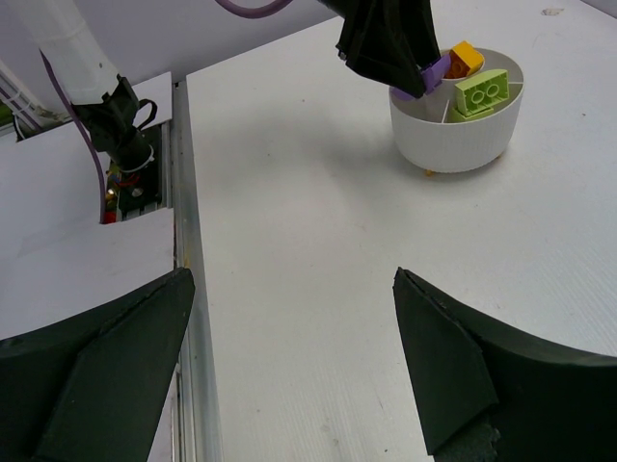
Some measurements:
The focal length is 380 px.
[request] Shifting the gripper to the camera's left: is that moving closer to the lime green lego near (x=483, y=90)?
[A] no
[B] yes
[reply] [A] no
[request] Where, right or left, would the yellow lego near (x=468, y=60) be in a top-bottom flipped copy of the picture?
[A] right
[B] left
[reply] [A] right
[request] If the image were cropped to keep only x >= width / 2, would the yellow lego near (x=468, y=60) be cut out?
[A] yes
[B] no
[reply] [B] no
